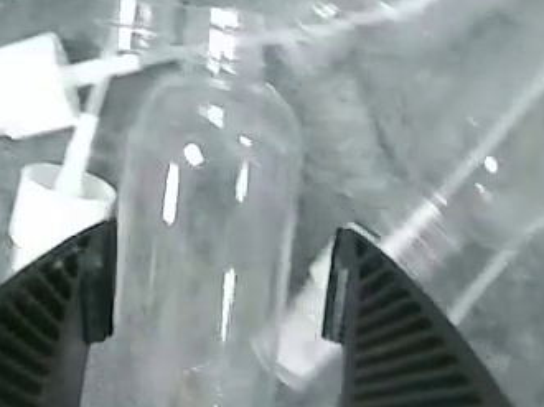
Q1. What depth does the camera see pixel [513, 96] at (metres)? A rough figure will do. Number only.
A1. 0.21

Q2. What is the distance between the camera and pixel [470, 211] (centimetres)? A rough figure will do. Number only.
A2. 22

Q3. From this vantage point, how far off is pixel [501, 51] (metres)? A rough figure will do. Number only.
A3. 0.21

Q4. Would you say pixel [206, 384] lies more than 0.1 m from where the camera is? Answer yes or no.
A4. yes

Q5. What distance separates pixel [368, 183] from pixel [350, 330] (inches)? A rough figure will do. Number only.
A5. 4

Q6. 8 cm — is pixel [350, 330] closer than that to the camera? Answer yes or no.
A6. no

